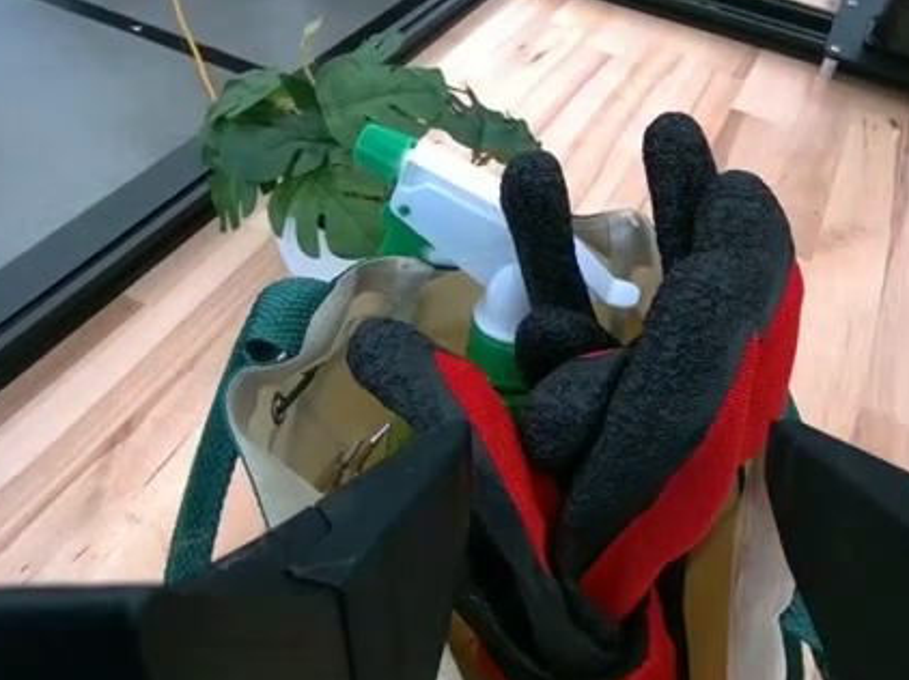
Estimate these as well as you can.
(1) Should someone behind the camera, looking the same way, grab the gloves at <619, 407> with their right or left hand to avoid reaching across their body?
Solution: right
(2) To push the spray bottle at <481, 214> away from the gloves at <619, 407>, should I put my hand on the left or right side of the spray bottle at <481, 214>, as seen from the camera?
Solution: right
